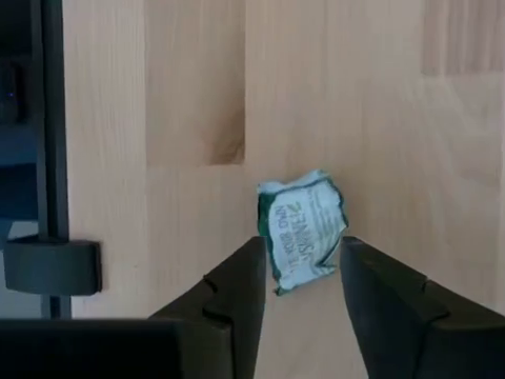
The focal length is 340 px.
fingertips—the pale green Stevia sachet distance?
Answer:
Approximately 2.3 cm.
